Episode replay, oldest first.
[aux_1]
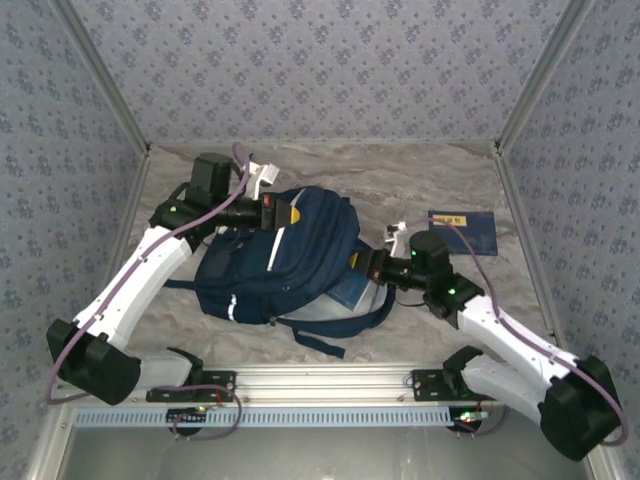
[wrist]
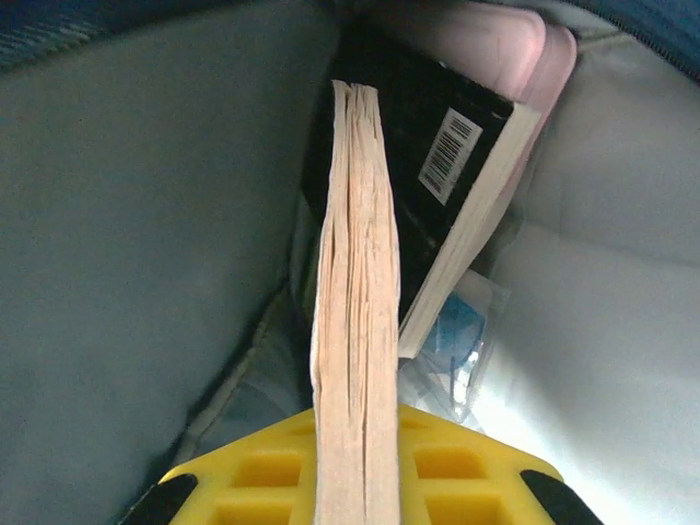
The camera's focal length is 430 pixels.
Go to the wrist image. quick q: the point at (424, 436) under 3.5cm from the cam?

Nope.

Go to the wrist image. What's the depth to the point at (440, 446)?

7.1cm.

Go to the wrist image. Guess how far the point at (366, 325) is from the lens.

6.7cm.

